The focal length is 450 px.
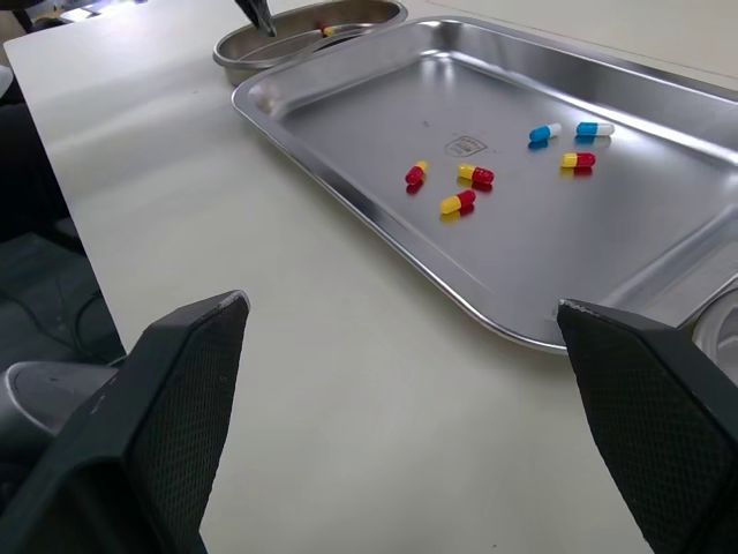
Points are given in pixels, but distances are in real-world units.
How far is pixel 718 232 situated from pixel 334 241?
0.174m

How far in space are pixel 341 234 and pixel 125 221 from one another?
13.7 centimetres

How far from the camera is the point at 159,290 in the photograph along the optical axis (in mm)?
221

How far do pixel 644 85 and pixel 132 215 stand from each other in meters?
0.311

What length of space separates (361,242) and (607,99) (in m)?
0.185

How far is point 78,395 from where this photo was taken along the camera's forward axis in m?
0.339

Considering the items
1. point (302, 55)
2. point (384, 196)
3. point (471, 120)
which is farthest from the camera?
point (302, 55)

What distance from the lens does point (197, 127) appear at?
0.342 metres

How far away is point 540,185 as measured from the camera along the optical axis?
0.778 feet

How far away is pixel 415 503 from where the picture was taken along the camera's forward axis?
0.137 meters

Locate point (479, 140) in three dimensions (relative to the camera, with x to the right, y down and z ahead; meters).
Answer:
(0.067, -0.085, 0.275)

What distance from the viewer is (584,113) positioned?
0.281m

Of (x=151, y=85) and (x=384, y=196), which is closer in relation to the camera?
(x=384, y=196)

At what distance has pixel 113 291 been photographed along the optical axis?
0.226 metres

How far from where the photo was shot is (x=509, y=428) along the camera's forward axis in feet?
0.489

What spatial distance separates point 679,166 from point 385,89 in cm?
20.3

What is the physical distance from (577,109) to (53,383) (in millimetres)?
420

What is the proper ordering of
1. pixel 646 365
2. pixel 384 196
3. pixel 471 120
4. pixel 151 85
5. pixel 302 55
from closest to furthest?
1. pixel 646 365
2. pixel 384 196
3. pixel 471 120
4. pixel 302 55
5. pixel 151 85

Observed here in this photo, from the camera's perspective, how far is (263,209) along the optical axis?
0.837 feet

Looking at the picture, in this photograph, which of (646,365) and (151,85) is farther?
(151,85)

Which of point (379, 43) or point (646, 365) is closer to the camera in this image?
point (646, 365)

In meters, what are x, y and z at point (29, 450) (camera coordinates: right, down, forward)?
(-0.228, 0.115, 0.299)

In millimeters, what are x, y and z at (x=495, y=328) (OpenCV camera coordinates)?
(42, 16, 150)
